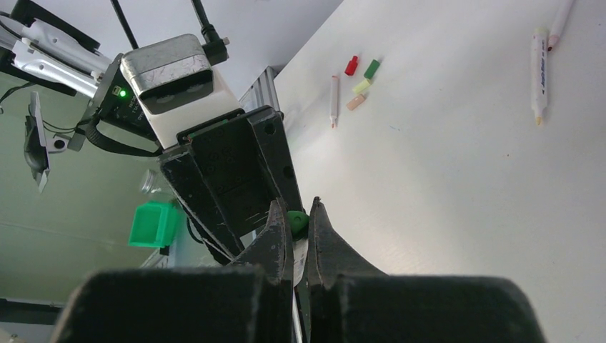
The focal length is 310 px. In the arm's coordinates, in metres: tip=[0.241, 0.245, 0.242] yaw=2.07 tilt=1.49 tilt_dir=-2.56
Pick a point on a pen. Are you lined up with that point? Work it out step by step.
Pen: at (539, 37)
Going straight down, the gripper lands at: (478, 282)
Error right in the picture ≈ 0.133 m
Error up in the picture ≈ 0.225 m
Picture right, in the arm's axes = (cos(yaw), sin(yaw)) = (cos(2.07), sin(2.07)) = (-0.479, 0.878)
Picture up, in the arm's axes = (-sin(yaw), cos(yaw)) = (-0.878, -0.479)
Move = error right * picture right + error up * picture up = 0.133 * (-0.479, 0.878) + 0.225 * (-0.878, -0.479) = (-0.261, 0.009) m
Target = tip + move = (0.241, 0.245) + (-0.261, 0.009) = (-0.020, 0.254) m
Distance to move = sqrt((-0.261)^2 + 0.009^2) = 0.261 m
Lined up (within 0.02 m)? 0.261 >= 0.02, so no
